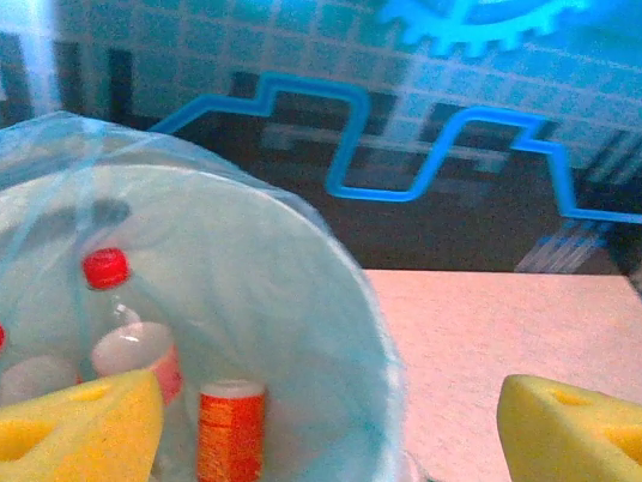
Camera-wise, pixel <254, 95> or pixel <552, 416>, which is closer?
pixel <552, 416>
How far apart are pixel <432, 306> and pixel <114, 61> in real space, point to point in inches? Number only.
20.6
Let me check the distance from pixel <254, 95> to pixel <290, 232>. (Unit: inches) Number only.
7.7
Of the two, pixel <114, 61> and pixel <290, 232>, which one is farther back?
pixel <114, 61>
Give me the range from the camera to pixel <483, 80>. (Unit: inches) Number only.
19.1
Can you estimate how far pixel <483, 80> is from pixel <318, 90> in inches? Number only.
7.0
